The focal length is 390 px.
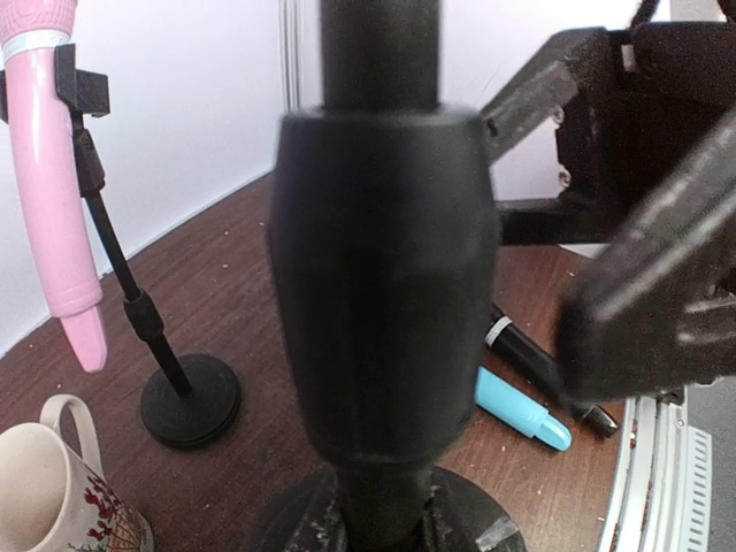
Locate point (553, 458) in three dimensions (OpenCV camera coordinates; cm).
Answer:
(16.9, 16.4, 32.1)

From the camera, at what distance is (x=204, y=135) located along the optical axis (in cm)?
60.5

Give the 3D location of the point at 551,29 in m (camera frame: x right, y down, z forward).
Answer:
(0.260, -0.386, 0.451)

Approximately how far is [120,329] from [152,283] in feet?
0.30

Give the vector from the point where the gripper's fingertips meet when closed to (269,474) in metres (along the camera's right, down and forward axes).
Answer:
(-0.096, 0.111, 0.212)

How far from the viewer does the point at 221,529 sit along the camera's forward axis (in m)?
0.26

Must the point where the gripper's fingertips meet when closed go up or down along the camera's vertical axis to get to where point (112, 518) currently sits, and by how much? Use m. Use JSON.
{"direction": "down", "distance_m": 0.103}

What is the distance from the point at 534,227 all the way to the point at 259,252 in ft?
1.64

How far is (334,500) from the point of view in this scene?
7.2 centimetres

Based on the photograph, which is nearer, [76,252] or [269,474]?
[76,252]

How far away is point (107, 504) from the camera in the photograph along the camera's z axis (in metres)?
0.19

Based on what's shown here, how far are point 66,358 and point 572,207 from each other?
539 millimetres

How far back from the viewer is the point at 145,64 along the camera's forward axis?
449 millimetres

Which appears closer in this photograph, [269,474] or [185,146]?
[269,474]

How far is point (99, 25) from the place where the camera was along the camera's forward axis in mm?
355

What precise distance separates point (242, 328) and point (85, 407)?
0.21m

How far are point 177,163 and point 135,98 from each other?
144 mm

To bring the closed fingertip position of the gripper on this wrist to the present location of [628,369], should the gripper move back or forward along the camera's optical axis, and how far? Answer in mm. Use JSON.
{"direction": "back", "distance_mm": 57}

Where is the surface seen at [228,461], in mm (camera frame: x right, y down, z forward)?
(-136, 158, 310)

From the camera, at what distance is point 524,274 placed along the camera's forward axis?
0.53 m

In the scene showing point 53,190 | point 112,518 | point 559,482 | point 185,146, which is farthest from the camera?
point 185,146

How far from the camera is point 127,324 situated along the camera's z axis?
16.70 inches

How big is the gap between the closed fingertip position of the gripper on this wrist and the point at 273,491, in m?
0.25

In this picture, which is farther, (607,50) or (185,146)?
(185,146)

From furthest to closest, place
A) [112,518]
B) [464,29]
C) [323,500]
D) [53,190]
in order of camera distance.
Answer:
[464,29] > [112,518] > [53,190] > [323,500]

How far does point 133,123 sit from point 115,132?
3.4 cm

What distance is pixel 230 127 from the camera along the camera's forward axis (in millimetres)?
652
